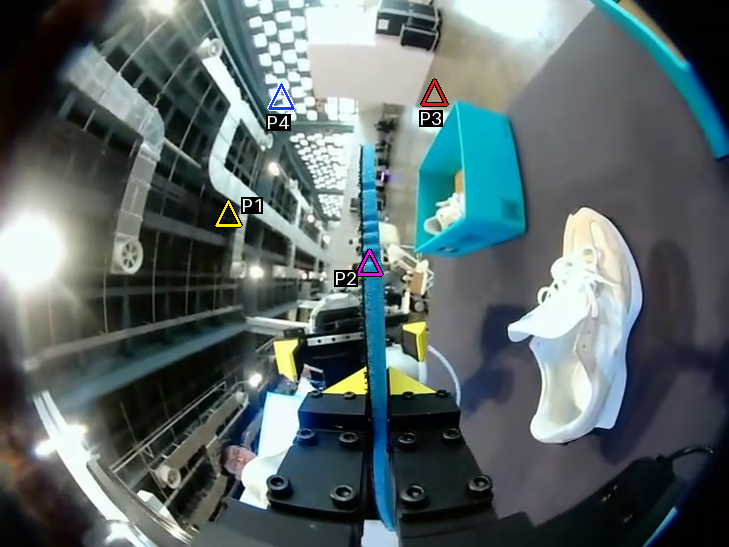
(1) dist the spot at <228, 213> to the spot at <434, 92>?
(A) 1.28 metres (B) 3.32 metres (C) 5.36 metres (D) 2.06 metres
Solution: C
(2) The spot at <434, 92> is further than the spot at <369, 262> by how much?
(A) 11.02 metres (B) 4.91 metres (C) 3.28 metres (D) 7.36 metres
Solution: C
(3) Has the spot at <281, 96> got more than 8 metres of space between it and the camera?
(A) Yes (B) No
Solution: B
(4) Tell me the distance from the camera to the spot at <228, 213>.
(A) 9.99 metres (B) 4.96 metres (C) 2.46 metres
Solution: B
